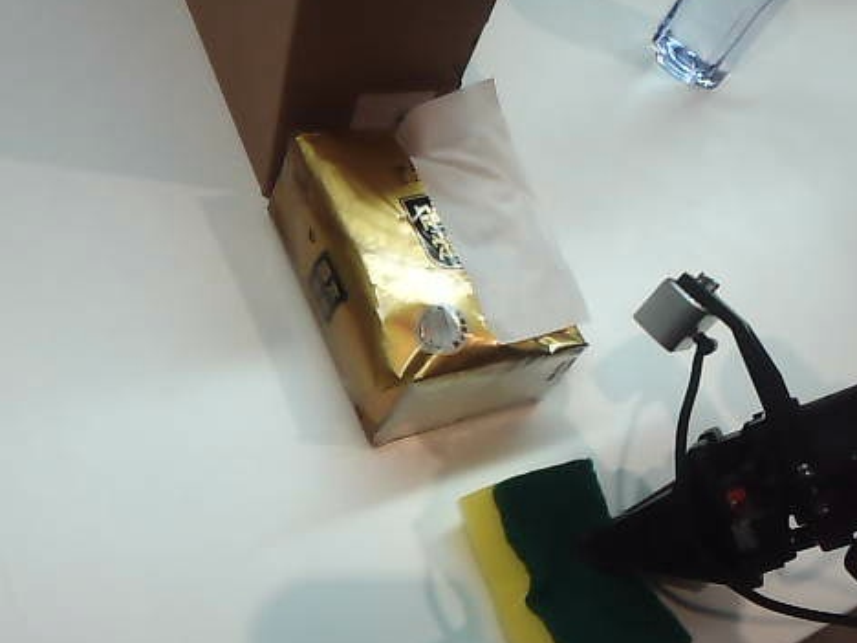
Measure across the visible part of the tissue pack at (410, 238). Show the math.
Real span ≈ 14.1 cm
Edge pixels: (365, 132), (485, 411)
Span in the image = √((485 − 365)² + (411 − 132)²) = 304 px
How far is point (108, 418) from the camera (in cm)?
34.3
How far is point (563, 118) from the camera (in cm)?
53.7
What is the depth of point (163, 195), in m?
0.40
